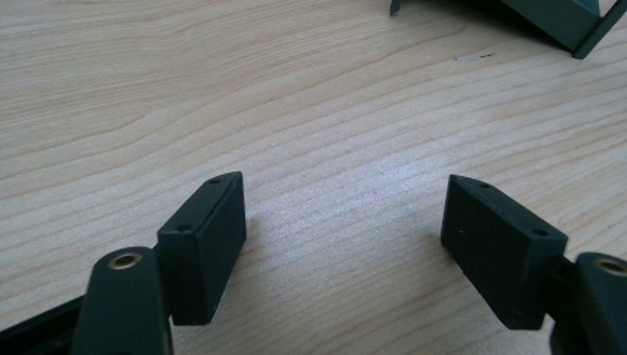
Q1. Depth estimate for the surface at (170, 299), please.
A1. In camera coordinates, the surface at (170, 299) has a depth of 67 mm.

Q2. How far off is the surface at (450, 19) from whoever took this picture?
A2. Judging by eye, the surface at (450, 19) is 168 mm from the camera.

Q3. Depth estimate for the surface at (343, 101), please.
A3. In camera coordinates, the surface at (343, 101) has a depth of 139 mm.

